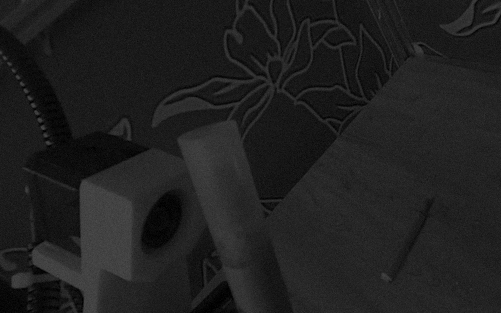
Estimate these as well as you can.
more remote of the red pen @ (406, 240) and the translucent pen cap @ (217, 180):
The red pen.
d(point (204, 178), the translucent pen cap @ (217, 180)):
0.3 cm.
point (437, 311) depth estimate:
43.0 cm.
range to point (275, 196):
80.2 cm.
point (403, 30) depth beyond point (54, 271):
62.3 cm.
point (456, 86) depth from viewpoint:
63.9 cm.
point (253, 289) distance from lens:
11.8 cm.
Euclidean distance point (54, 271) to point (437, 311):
41.1 cm.
